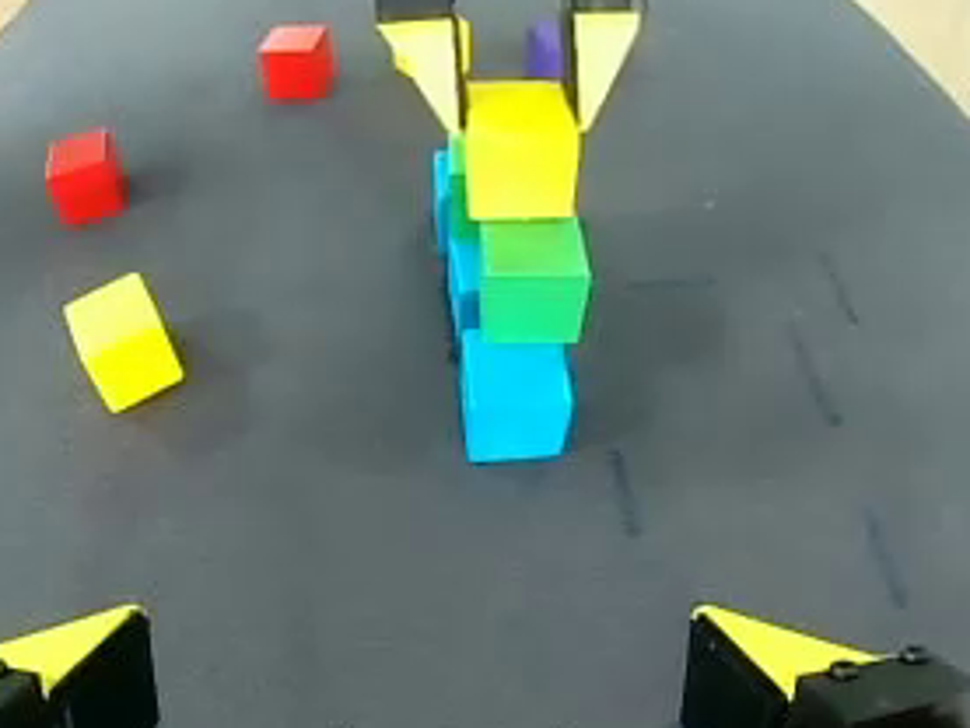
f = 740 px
I'm curious how wide the blue cube at column 513, row 383 is. (in metres) Roughly is fine. About 0.03 meters.
Which is farther from the spot the photo was taken from, the red cube at column 85, row 176 or the blue cube at column 513, row 383? Farther: the red cube
